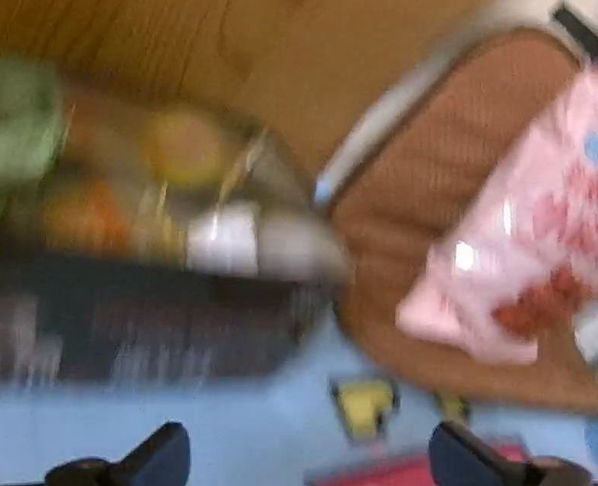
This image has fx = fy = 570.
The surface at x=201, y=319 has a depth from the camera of 22.0 centimetres.
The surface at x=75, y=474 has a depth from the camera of 8.8 centimetres.
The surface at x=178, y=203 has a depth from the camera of 22.2 centimetres.
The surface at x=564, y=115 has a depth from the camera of 32.3 centimetres.
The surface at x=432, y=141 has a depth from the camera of 38.1 centimetres.
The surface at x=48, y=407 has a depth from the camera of 20.4 centimetres.
